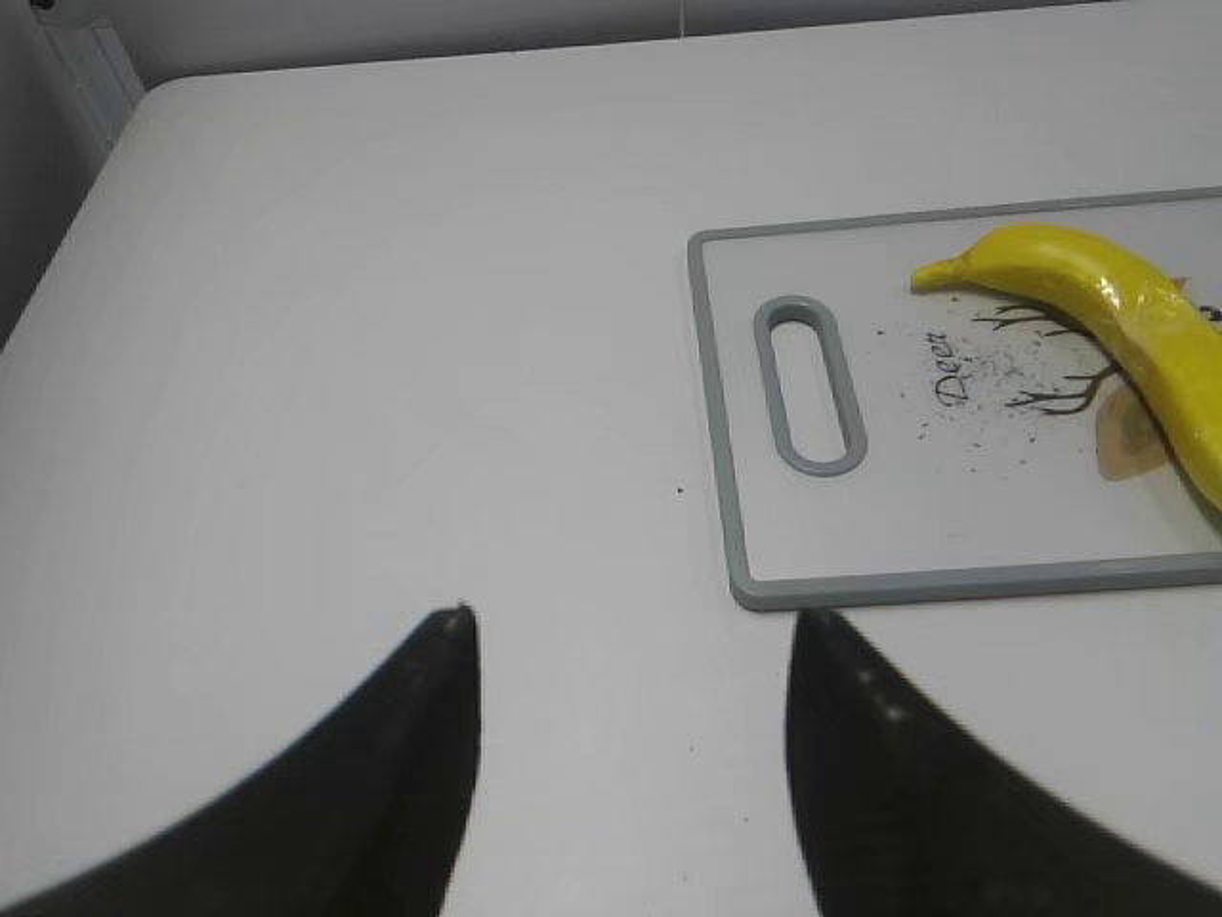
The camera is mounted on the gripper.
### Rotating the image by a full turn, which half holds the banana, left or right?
right

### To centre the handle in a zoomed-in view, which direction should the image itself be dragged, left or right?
left

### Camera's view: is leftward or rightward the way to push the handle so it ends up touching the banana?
rightward

